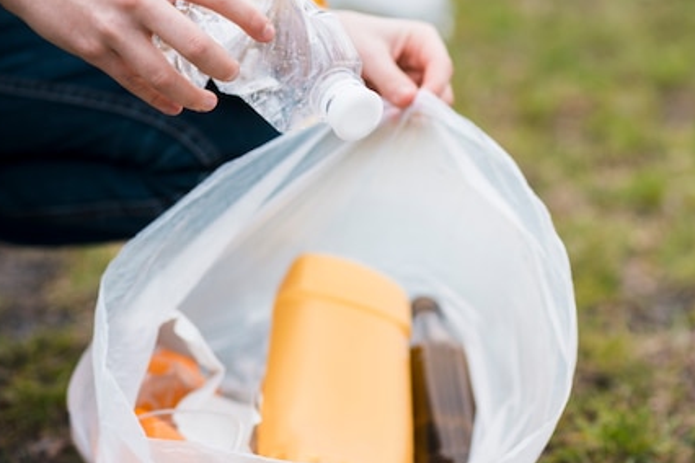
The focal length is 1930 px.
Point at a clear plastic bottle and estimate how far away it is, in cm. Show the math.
Pixel: (289, 61)
Edge pixels: (178, 0), (377, 123)
Span in the image = √((377 - 178)² + (123 - 0)²) = 234 px
Actual span ≈ 15.3 cm
Depth = focal length · actual span / span in the image = 1930 · 15.3 / 234 = 126.2 cm
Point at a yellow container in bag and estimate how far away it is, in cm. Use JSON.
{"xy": [338, 369], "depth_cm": 133.8}
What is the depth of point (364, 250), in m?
1.49
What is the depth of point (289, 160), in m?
1.33
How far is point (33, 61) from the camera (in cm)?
139.6
